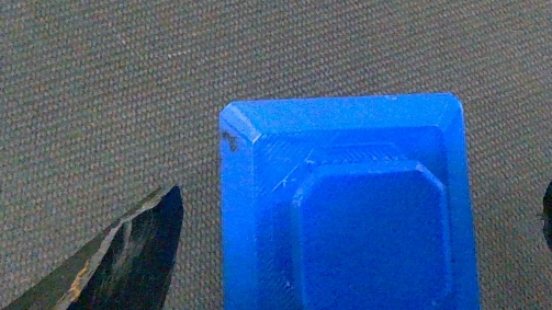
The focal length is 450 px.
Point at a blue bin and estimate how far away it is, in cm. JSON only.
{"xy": [351, 261], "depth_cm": 7.4}
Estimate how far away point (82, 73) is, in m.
0.14
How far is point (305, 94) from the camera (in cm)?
14.8
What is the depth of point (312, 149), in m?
0.08
